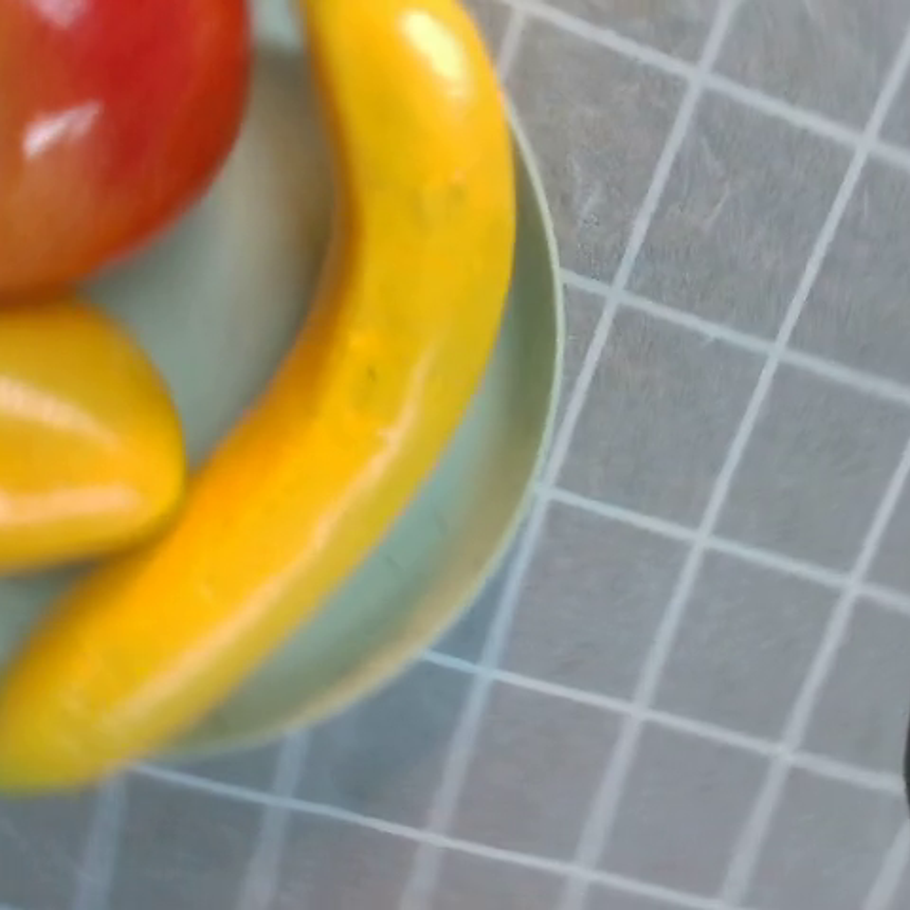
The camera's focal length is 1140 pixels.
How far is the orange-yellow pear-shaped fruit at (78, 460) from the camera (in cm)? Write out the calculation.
Physical size ≈ 5.2 cm
Opposite edges: (78, 306), (78, 558)
Size in the image = 558 − 306 = 252 px
Distance from the camera = focal length × physical size ÷ size in the image = 1140 × 5.2 ÷ 252 = 23.5 cm
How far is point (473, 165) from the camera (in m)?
0.208
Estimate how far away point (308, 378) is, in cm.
22.9
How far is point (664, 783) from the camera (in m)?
0.315
